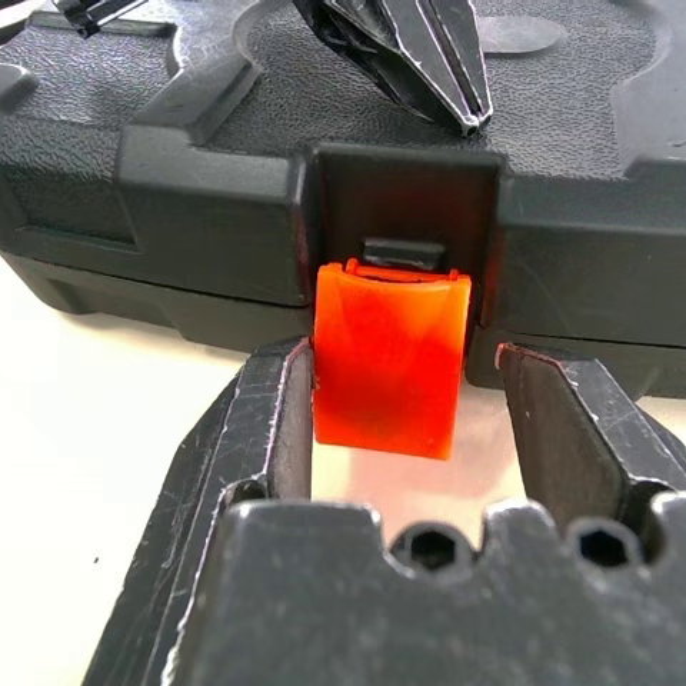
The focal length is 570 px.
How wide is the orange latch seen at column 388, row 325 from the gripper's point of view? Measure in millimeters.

28 millimeters.

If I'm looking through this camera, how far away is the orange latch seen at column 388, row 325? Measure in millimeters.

107 millimeters.

